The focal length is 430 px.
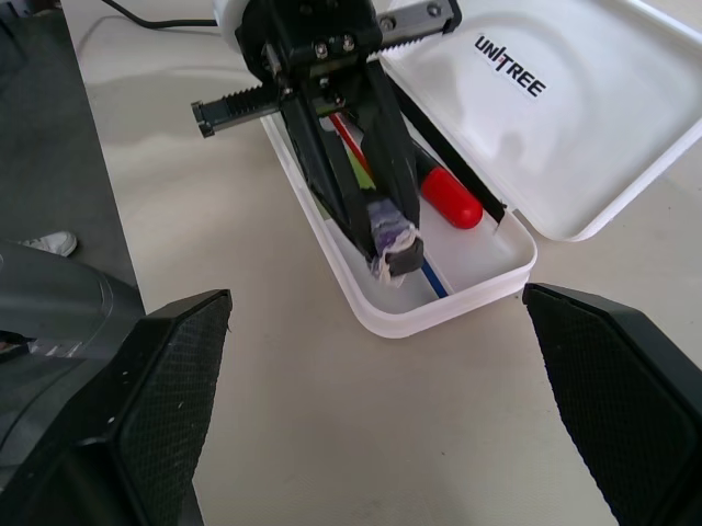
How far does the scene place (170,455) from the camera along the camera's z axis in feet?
0.223

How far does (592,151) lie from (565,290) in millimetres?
120

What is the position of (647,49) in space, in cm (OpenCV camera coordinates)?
(11.5, -8.2, 16.5)

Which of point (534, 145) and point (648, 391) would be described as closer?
point (648, 391)

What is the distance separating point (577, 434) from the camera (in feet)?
0.263

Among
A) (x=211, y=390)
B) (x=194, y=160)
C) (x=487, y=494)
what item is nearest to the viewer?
(x=211, y=390)

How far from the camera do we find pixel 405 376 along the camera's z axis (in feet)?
0.581

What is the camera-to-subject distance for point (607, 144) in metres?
0.178

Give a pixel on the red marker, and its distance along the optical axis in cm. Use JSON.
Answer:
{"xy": [452, 201], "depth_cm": 21.8}

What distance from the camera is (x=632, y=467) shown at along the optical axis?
6.5 centimetres

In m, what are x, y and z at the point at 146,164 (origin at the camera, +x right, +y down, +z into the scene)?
(-0.120, -0.059, 0.260)

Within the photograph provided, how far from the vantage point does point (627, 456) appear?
0.066 meters

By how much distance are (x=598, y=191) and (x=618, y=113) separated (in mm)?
32

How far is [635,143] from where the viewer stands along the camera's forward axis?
6.66 inches

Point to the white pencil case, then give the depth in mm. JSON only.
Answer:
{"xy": [572, 132], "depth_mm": 191}

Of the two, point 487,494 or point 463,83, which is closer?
point 487,494

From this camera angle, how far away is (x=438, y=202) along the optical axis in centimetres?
22.3

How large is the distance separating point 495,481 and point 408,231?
3.61 inches

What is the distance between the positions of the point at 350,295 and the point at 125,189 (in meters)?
0.153
